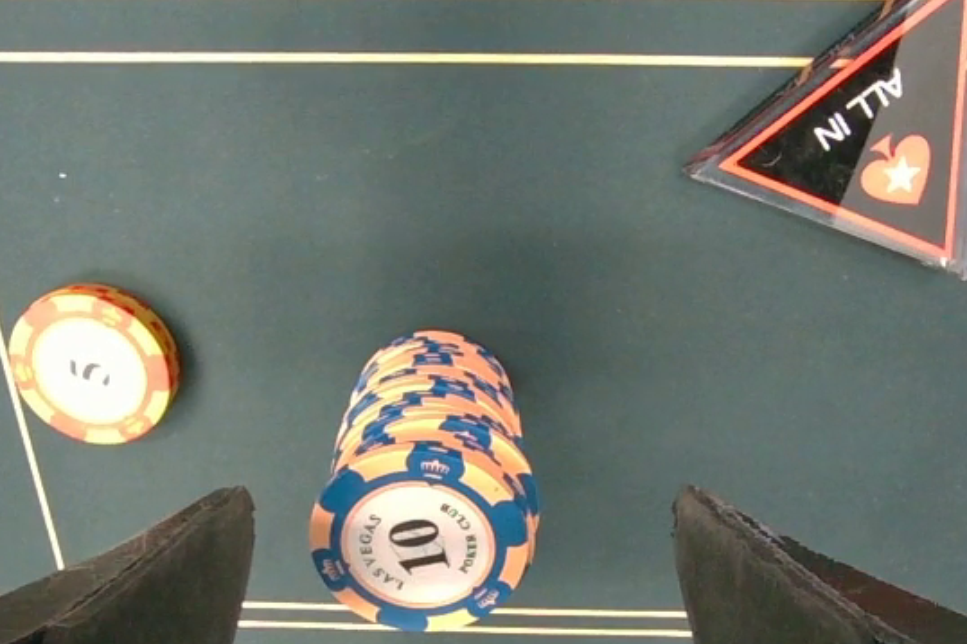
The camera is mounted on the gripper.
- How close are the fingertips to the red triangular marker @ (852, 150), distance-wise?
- around 0.119 metres
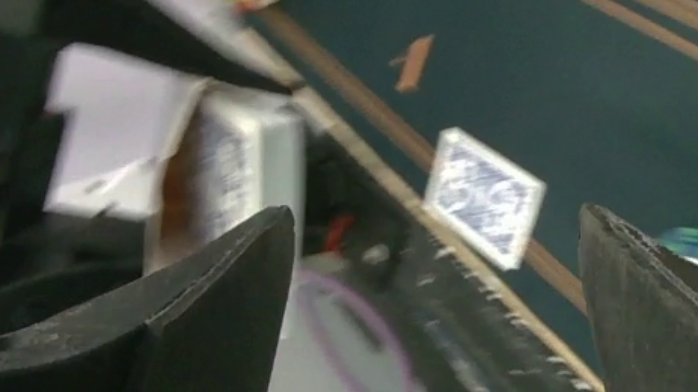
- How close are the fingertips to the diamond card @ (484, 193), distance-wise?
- around 0.290 metres
